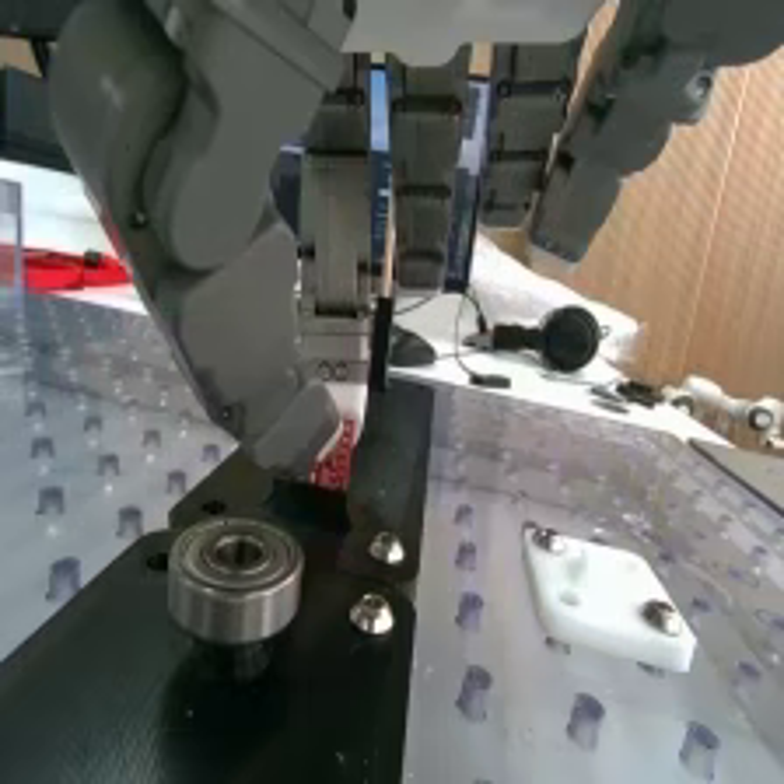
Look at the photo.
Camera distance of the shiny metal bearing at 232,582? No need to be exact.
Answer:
8cm
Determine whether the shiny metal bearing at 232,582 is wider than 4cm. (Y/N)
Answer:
N
